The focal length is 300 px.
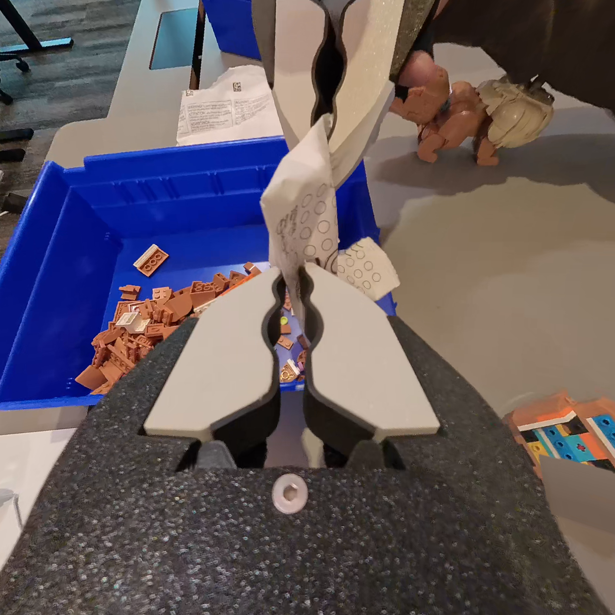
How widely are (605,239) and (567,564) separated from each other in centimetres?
39.3

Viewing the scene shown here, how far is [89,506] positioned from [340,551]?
43mm

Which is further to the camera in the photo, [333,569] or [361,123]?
[361,123]

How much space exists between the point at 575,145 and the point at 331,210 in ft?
1.378

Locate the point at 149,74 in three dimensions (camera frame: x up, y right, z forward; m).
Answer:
(0.498, -0.337, 0.589)

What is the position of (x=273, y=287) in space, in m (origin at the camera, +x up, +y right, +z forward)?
(0.008, -0.013, 0.110)

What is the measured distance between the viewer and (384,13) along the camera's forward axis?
12.8 cm

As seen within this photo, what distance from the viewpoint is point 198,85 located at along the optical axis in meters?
0.609

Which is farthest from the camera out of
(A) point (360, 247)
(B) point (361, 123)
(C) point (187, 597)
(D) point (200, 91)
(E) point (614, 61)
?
(D) point (200, 91)

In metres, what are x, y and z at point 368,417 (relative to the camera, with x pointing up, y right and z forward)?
(-0.024, 0.013, 0.068)

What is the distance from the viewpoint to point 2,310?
8.01 inches

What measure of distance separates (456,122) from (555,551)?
1.225ft

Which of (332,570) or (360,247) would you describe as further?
(360,247)

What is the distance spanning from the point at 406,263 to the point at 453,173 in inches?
5.59

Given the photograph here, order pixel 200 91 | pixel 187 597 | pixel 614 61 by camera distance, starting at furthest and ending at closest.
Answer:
1. pixel 200 91
2. pixel 614 61
3. pixel 187 597

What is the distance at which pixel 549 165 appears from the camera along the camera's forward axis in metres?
0.358

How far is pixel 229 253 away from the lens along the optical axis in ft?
1.059

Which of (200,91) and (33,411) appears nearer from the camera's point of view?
(33,411)

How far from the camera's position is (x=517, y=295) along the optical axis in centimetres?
29.8

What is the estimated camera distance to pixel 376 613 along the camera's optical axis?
0.041 metres

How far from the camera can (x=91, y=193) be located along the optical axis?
0.912 ft

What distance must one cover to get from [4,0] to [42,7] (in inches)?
33.38

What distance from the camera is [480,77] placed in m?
0.426
